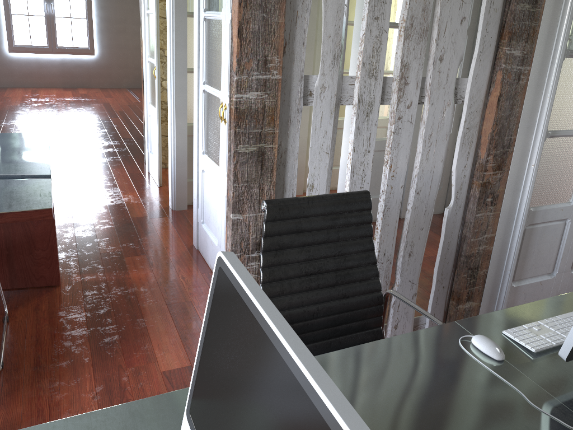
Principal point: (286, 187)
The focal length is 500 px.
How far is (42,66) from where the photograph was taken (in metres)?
10.1

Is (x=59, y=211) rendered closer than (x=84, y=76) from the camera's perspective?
Yes

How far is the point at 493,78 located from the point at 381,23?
0.70 metres

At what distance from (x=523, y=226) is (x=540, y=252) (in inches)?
15.7

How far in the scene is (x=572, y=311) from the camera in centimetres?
165

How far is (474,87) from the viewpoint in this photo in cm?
228

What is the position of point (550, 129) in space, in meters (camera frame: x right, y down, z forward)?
(1.39, -0.31, 2.61)

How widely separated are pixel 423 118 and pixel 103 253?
2.35 metres

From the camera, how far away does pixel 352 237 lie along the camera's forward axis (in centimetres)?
179

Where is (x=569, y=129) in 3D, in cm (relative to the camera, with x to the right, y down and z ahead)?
(153, -31, 267)

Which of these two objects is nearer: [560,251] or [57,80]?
[560,251]

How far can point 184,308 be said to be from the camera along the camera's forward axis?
9.30 feet

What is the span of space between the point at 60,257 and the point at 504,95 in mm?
2872

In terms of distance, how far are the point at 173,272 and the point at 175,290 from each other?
0.22m

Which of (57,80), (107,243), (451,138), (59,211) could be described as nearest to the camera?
(107,243)

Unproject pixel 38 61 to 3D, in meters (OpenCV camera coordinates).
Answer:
(-5.03, -2.54, 10.04)

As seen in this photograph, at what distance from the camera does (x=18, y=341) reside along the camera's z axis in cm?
246

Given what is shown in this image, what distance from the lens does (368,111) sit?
6.79 feet

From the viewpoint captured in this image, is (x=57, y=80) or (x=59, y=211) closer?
(x=59, y=211)

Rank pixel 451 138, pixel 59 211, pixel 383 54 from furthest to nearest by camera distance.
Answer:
pixel 451 138, pixel 59 211, pixel 383 54

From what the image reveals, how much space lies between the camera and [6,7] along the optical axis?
943 centimetres

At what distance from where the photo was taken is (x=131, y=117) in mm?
7901

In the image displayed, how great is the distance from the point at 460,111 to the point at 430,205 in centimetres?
220
